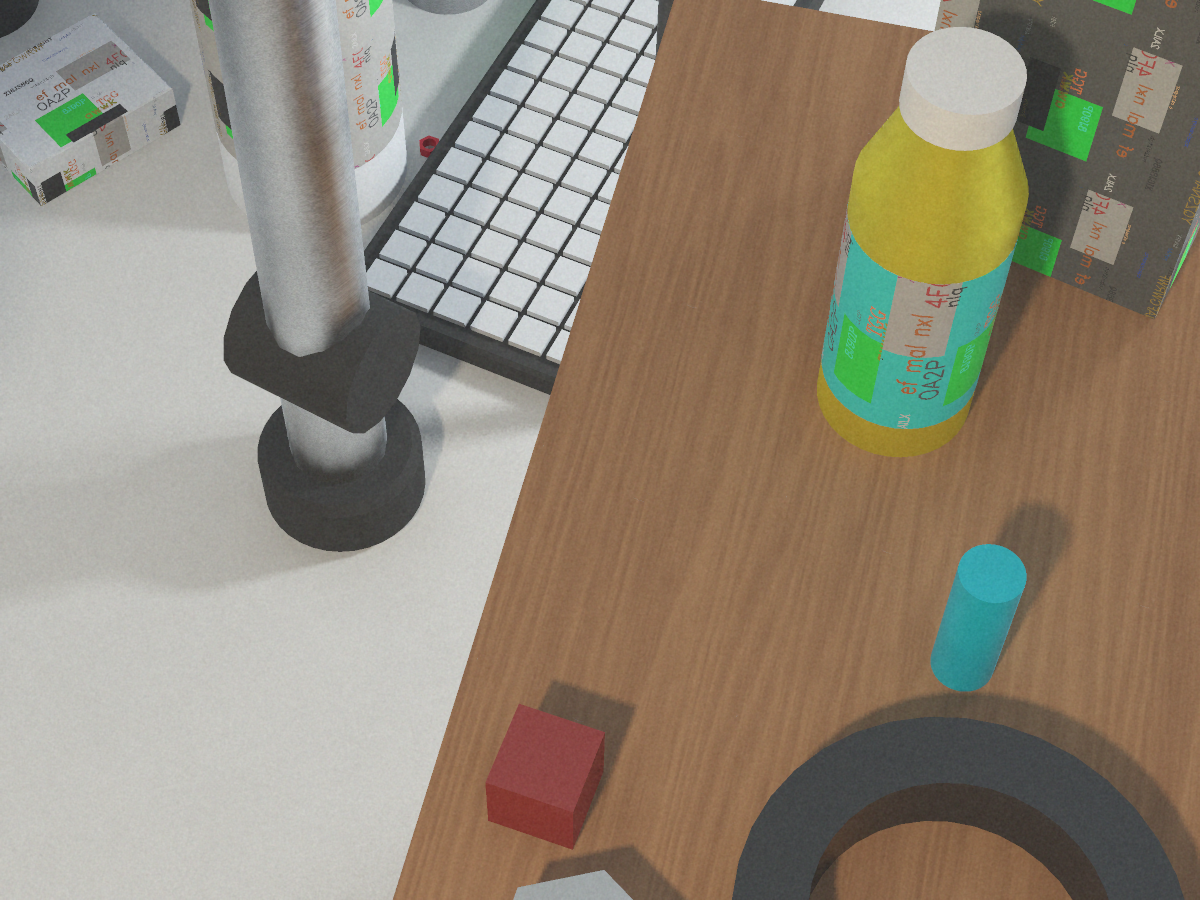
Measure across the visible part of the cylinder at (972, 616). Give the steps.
True size ≈ 1.7 cm
Edge pixels: (945, 607), (1008, 628)
Size in the image = √((1008 − 945)² + (628 − 607)²) = 66 px
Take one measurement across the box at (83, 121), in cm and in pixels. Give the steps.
True size ≈ 7.2 cm
Edge pixels: (39, 44), (109, 165)
Size in the image = √((109 − 39)² + (165 − 44)²) = 140 px
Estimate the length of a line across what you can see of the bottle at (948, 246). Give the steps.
True size ≈ 4.5 cm
Edge pixels: (845, 221), (1010, 262)
Size in the image = √((1010 − 845)² + (262 − 221)²) = 170 px
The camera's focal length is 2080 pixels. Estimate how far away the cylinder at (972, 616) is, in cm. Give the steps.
Depth = focal length × true size / size in the image = 2080 × 1.7 / 66 = 53.6 cm
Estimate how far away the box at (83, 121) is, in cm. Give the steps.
Depth = focal length × true size / size in the image = 2080 × 7.2 / 140 = 107.0 cm
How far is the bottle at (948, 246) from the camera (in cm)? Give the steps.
Depth = focal length × true size / size in the image = 2080 × 4.5 / 170 = 55.1 cm
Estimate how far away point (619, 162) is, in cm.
99.6
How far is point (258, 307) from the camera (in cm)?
80.3
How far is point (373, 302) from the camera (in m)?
0.806
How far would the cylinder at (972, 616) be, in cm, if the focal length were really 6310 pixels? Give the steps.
Depth = focal length × true size / size in the image = 6310 × 1.7 / 66 = 162.5 cm
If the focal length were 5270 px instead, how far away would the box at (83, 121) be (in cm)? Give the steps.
Depth = focal length × true size / size in the image = 5270 × 7.2 / 140 = 271.0 cm
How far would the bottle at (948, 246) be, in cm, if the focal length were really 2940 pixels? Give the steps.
Depth = focal length × true size / size in the image = 2940 × 4.5 / 170 = 77.8 cm
